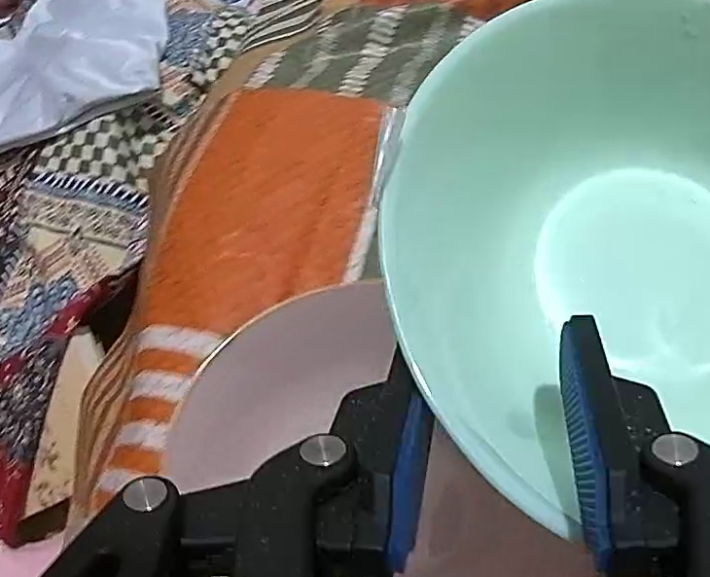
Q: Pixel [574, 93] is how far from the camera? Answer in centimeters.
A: 13.9 centimeters
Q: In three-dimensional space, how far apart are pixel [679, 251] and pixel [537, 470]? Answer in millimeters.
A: 82 millimeters
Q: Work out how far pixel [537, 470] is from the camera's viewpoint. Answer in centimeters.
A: 10.4 centimeters
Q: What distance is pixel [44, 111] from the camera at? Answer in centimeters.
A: 55.5 centimeters
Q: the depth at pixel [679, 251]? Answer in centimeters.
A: 14.6 centimeters
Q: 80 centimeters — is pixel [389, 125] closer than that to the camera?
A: Yes
